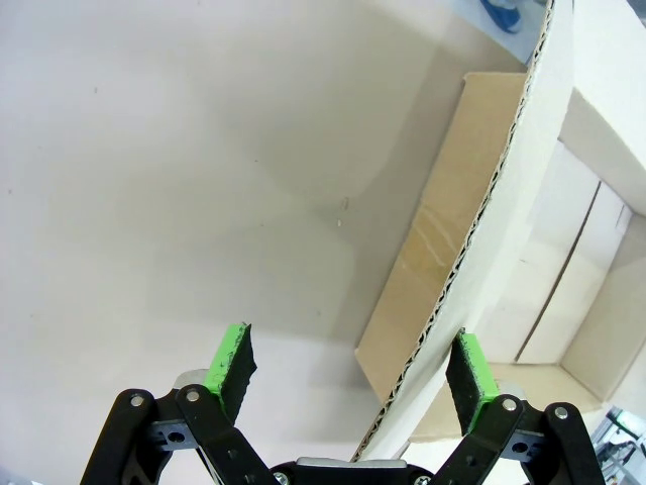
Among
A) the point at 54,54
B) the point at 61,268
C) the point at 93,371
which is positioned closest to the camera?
the point at 54,54

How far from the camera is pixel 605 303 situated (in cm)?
39.1

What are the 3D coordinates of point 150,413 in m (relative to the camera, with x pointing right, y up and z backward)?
(-0.050, -0.047, -0.090)

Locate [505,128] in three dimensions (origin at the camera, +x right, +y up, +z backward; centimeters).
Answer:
(11.4, 7.5, -20.3)

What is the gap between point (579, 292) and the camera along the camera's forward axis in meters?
0.390

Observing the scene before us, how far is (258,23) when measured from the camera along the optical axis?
7.99 inches

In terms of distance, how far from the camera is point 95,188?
0.212 metres

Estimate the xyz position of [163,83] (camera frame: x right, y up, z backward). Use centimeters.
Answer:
(-10.3, 10.5, -20.1)

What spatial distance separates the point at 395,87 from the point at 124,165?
19.4 centimetres

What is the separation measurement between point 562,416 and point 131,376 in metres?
0.306

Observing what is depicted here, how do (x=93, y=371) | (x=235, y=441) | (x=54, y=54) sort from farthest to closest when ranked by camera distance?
(x=93, y=371), (x=54, y=54), (x=235, y=441)

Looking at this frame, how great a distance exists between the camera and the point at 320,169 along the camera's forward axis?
25.1 cm

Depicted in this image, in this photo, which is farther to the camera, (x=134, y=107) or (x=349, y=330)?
(x=349, y=330)

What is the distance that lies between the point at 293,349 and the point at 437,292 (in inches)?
5.22

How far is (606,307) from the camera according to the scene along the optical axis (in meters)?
0.388

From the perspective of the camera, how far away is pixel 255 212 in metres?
0.250

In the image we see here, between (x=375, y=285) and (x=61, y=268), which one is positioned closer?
(x=61, y=268)

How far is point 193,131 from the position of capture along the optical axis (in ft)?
0.717

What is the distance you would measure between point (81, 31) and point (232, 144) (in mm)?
136

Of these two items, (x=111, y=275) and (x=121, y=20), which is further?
(x=111, y=275)

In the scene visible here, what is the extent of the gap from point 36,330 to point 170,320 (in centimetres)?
12.4

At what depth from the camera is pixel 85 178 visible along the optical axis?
0.208 meters

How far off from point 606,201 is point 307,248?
0.364 m
